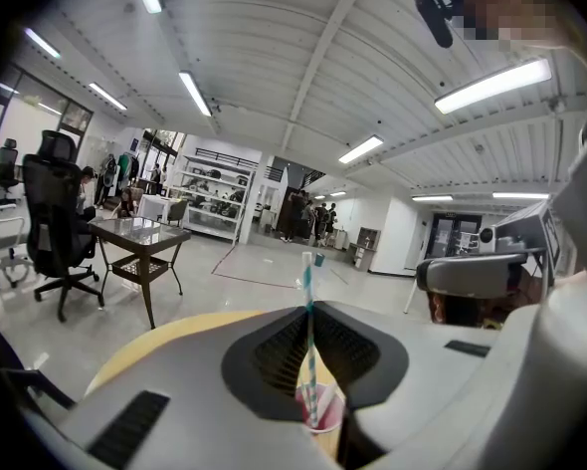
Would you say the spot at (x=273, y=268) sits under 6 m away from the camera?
yes
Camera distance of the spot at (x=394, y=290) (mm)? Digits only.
2867
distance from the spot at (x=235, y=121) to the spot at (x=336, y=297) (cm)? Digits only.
408
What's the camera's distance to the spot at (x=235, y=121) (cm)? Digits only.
281
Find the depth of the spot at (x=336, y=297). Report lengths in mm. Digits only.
2095
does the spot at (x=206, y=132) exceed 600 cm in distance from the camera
no
